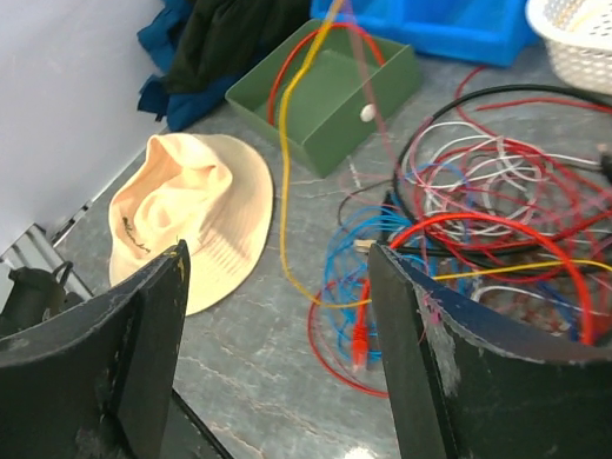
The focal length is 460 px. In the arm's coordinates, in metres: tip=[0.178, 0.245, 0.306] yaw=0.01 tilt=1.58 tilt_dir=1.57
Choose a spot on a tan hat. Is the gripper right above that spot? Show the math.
Tan hat: at (201, 188)
Going straight down, the gripper lands at: (436, 447)
Offset right in the picture ≈ -0.209 m
Offset up in the picture ≈ 0.294 m
Picture right, in the arm's axes = (cos(yaw), sin(yaw)) = (cos(0.01), sin(0.01)) = (1.000, 0.010)
Picture up, in the arm's axes = (-sin(yaw), cos(yaw)) = (-0.010, 1.000)
Move = offset right × picture right + offset up × picture up = -0.209 × (1.000, 0.010) + 0.294 × (-0.010, 1.000) = (-0.212, 0.292) m
Goal = tip + move = (0.178, 0.245) + (-0.212, 0.292) = (-0.034, 0.537) m
Length of the move = √((-0.212)² + 0.292²) = 0.361 m
Lined up (within 0.02 m)? 0.361 ≥ 0.02, so no
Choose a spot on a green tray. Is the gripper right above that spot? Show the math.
Green tray: at (327, 130)
Going straight down, the gripper lands at: (436, 447)
Offset right in the picture ≈ -0.042 m
Offset up in the picture ≈ 0.318 m
Picture right, in the arm's axes = (cos(yaw), sin(yaw)) = (cos(0.01), sin(0.01)) = (1.000, 0.010)
Picture up, in the arm's axes = (-sin(yaw), cos(yaw)) = (-0.010, 1.000)
Move = offset right × picture right + offset up × picture up = -0.042 × (1.000, 0.010) + 0.318 × (-0.010, 1.000) = (-0.045, 0.318) m
Goal = tip + move = (0.178, 0.245) + (-0.045, 0.318) = (0.133, 0.563) m
Length of the move = √((-0.045)² + 0.318²) = 0.321 m
Lined up (within 0.02 m)? 0.321 ≥ 0.02, so no
